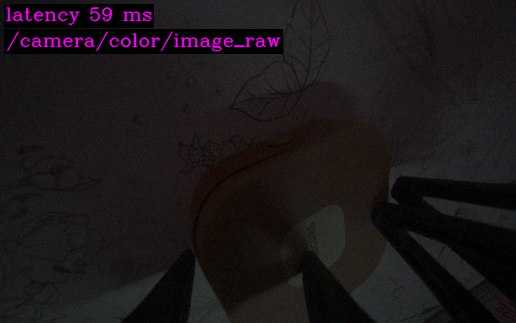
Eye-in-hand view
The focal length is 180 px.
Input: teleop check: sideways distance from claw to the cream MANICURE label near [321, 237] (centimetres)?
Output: right 3.7 cm
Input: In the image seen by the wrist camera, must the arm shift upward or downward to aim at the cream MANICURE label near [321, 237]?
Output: up
